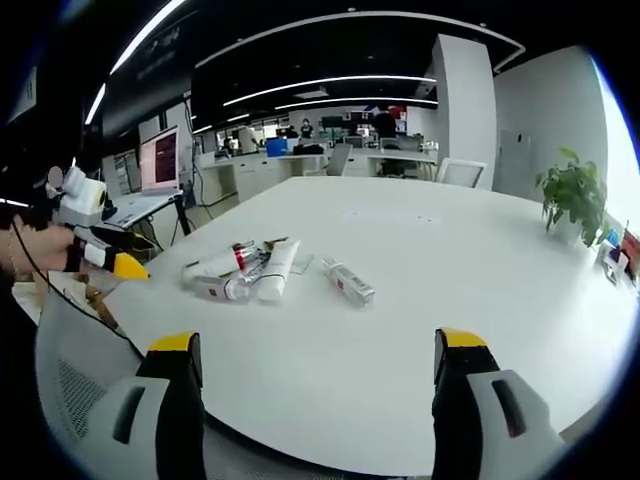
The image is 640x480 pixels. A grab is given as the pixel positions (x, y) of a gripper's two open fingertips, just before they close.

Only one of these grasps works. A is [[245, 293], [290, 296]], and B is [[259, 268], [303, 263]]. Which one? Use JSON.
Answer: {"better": "B", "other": "off_balance"}

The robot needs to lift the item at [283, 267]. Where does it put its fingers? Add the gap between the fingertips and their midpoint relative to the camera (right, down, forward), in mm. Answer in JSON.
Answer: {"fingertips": [[262, 265], [301, 267]], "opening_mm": 81, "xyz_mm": [-71, 51, 408]}

